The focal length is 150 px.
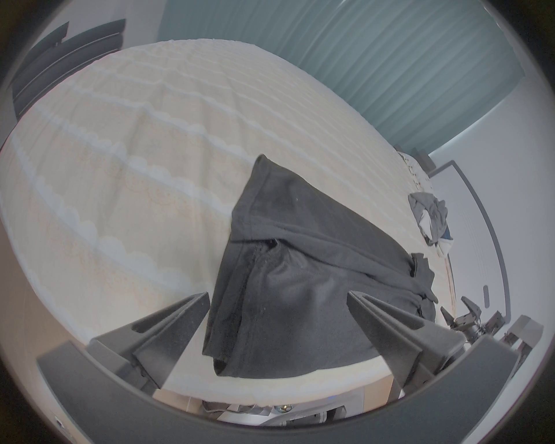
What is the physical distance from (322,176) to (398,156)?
128.2 centimetres

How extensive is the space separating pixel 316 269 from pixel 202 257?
0.343ft

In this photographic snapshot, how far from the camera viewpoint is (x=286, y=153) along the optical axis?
0.21 meters

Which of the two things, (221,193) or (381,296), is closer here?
(221,193)

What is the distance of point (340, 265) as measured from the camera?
0.510ft

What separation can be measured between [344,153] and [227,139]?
28.2 cm

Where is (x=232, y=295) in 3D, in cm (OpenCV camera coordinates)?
(-3.1, 5.2, 9.8)

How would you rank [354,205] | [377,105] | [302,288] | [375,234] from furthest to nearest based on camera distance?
[377,105], [354,205], [375,234], [302,288]

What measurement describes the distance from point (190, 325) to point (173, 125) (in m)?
0.20

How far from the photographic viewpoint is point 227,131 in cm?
17.4

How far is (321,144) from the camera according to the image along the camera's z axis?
0.928 feet

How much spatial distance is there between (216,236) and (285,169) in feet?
0.35

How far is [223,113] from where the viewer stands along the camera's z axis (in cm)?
18.5

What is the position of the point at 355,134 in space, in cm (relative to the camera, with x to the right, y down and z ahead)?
(29.4, -32.6, 47.1)

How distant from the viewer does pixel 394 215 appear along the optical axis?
1.122ft

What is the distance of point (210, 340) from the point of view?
82mm

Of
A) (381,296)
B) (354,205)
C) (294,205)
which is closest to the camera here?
(294,205)

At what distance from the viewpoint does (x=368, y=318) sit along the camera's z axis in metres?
0.06

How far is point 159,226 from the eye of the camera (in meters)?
0.10

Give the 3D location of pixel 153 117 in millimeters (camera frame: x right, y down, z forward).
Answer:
(-151, -128, 127)

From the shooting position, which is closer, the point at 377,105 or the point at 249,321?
the point at 249,321

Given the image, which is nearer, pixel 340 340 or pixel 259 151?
pixel 340 340

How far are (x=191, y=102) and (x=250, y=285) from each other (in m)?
0.25
